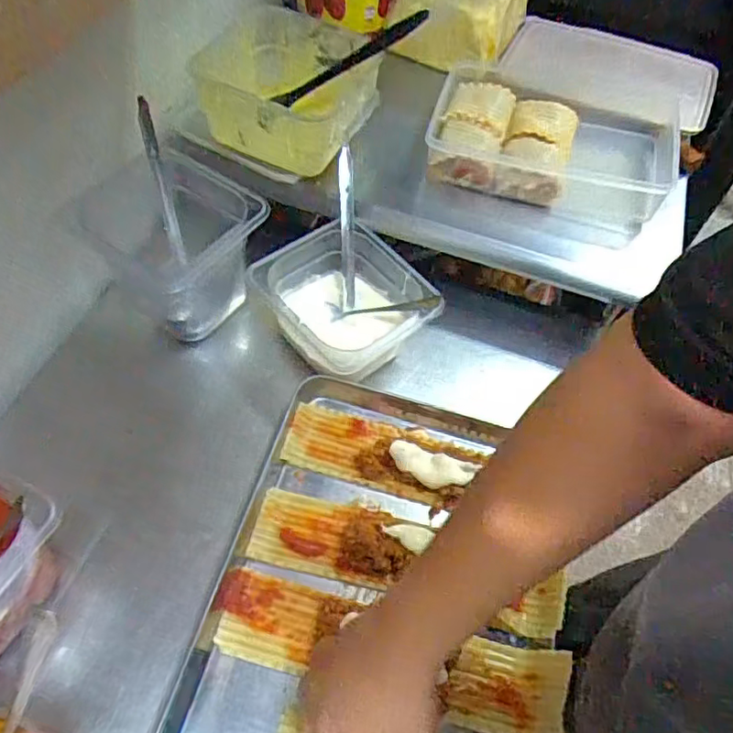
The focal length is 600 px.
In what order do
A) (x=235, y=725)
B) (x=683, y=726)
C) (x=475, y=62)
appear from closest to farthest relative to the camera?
(x=683, y=726) → (x=235, y=725) → (x=475, y=62)

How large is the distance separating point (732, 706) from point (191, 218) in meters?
0.640

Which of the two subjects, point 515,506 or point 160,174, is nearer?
point 515,506

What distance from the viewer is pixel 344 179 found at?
2.296 feet

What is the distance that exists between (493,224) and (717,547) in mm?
482

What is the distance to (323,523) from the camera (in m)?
0.599

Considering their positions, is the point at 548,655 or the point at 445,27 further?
the point at 445,27

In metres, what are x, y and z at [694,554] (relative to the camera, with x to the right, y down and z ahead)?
(0.166, 0.095, 0.303)

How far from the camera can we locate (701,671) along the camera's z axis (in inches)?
10.25

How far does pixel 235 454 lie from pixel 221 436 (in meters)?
0.027

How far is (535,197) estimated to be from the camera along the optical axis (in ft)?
2.334

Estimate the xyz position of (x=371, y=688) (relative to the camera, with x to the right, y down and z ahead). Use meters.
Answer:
(0.004, 0.230, 0.428)

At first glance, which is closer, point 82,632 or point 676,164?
point 82,632

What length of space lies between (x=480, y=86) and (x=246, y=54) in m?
0.296

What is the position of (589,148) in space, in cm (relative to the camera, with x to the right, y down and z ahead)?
(28.9, -28.2, 77.7)

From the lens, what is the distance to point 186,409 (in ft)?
2.159

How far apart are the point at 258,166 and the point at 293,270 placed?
0.139 metres

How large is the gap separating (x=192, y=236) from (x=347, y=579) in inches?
16.17

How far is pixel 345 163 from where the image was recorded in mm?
694

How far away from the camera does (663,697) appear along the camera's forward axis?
27.4cm

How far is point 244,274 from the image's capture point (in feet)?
2.154

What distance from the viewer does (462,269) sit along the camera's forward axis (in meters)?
0.789

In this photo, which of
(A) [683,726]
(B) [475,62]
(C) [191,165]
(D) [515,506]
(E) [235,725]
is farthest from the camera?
(B) [475,62]
